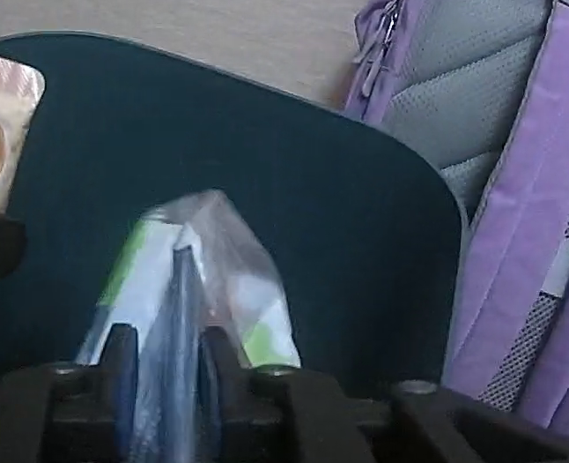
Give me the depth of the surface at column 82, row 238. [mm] 334 mm
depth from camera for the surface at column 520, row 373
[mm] 393 mm
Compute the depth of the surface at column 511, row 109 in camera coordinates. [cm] 36.8 cm
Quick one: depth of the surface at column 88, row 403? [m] 0.093 m
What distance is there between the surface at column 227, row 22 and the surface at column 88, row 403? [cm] 47.2 cm
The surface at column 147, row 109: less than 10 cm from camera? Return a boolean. false
